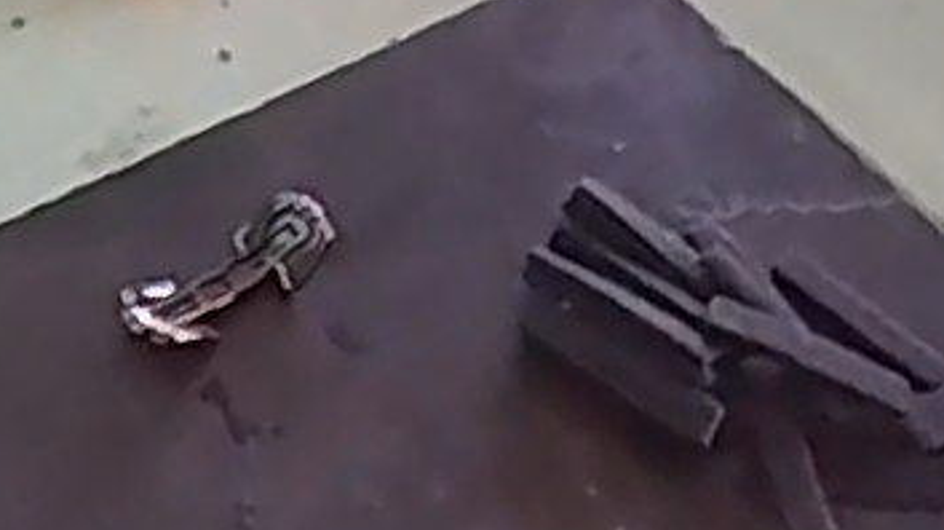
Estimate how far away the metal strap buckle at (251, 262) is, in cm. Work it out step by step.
Opposite edges: (128, 334), (329, 214)
Actual span ≈ 5.0 cm
Span in pixels = √((329 - 128)² + (334 - 214)²) = 234 px
Focal length ≈ 1760 px
Depth = focal length × actual span / span in pixels = 1760 × 5.0 / 234 = 37.6 cm
